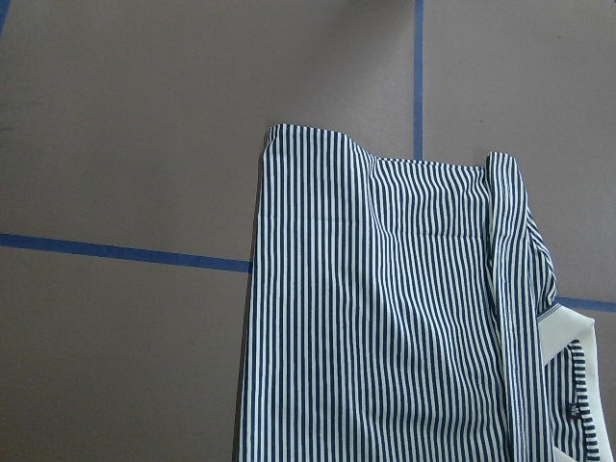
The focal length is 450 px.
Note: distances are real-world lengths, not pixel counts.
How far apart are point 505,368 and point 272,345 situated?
8.51 inches

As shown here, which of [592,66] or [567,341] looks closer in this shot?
[567,341]

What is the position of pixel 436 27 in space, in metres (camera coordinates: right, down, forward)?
(0.143, -0.230, 0.499)

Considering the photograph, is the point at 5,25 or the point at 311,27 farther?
the point at 311,27

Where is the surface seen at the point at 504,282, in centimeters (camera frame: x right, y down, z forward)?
(19.3, 4.8, 44.0)

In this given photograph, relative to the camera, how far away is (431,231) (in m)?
0.435

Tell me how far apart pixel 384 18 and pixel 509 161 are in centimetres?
20.3

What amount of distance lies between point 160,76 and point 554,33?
0.463 meters

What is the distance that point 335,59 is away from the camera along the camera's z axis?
1.508 ft

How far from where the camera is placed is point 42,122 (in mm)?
377

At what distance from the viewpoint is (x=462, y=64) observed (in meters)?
0.495

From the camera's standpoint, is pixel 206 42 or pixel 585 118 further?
pixel 585 118

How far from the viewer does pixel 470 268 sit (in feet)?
1.421

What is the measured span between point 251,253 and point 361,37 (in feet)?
0.857

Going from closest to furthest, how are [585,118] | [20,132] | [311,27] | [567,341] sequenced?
[20,132], [567,341], [311,27], [585,118]

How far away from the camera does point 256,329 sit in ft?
1.232

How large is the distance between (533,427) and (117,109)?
46.6 cm

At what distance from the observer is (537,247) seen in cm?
44.9

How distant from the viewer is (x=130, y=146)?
0.389 meters

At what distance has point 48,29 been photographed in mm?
398

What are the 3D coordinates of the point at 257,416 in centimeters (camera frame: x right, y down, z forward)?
(-4.1, 14.7, 36.0)

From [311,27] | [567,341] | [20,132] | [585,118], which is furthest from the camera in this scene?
[585,118]

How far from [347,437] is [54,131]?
356 millimetres
